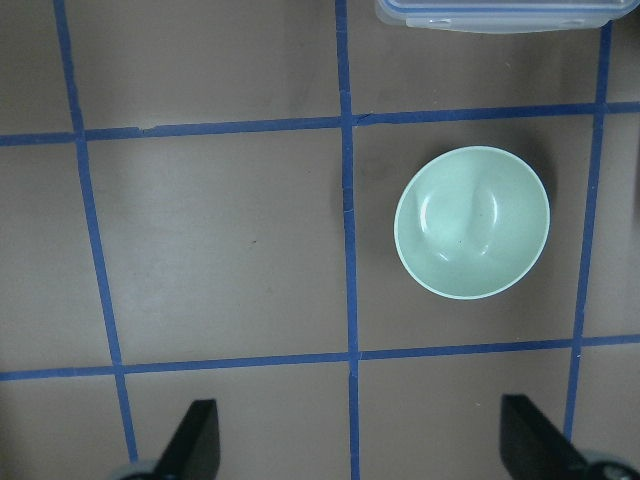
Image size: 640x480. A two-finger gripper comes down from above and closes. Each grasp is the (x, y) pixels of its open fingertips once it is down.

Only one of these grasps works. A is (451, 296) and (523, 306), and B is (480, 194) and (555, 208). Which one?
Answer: B

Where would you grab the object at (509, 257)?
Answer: [[474, 197], [511, 144]]

